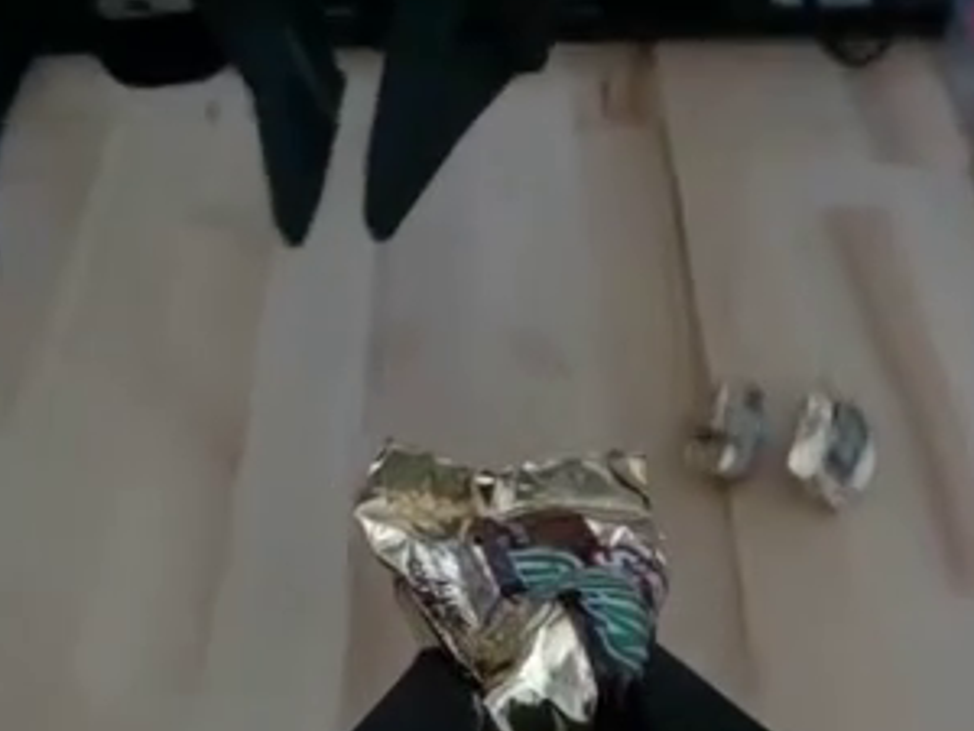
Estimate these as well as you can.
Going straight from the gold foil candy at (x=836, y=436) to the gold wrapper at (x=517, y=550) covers 31.0 centimetres.
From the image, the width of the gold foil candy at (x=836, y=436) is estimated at 3.0 centimetres.
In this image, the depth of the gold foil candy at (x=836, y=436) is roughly 37.9 centimetres.
